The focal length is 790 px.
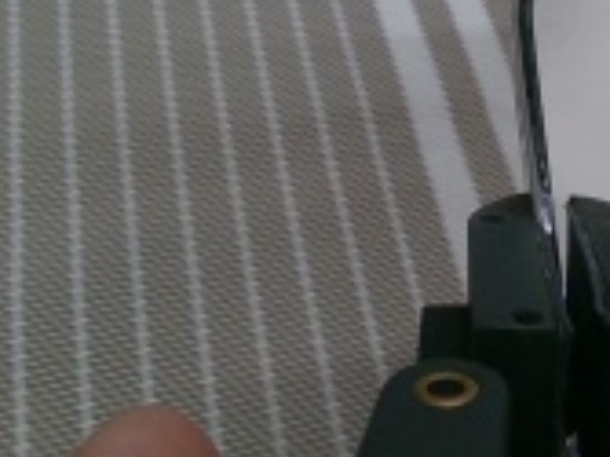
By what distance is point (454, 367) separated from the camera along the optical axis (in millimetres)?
73

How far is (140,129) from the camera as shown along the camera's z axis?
0.221 meters

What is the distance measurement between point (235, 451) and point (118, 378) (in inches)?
1.22

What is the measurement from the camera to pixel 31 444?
181mm

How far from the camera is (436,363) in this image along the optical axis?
7.4cm

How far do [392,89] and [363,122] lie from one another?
1.5 cm

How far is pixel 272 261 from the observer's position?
7.90 inches

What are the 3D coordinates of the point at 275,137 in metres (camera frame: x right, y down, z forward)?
(-0.007, -0.025, 0.219)

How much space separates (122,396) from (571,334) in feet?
0.399

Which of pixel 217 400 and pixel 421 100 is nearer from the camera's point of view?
pixel 217 400

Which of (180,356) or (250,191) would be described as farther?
(250,191)

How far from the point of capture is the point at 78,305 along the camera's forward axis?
19.6cm

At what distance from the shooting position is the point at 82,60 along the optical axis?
0.232m

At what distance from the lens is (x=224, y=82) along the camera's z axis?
228 mm

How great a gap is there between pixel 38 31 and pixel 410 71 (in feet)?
0.339

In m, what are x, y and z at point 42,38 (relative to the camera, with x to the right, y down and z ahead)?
(-0.070, -0.052, 0.236)

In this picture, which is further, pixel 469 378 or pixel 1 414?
pixel 1 414

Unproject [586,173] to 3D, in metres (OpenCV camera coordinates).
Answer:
(0.051, -0.010, 0.138)

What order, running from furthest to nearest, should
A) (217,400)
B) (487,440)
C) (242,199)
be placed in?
(242,199), (217,400), (487,440)

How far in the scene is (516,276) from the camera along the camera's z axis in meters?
0.085

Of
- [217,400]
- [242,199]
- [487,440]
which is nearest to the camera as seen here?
[487,440]

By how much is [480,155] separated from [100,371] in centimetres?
10.9

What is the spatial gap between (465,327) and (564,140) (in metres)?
0.069
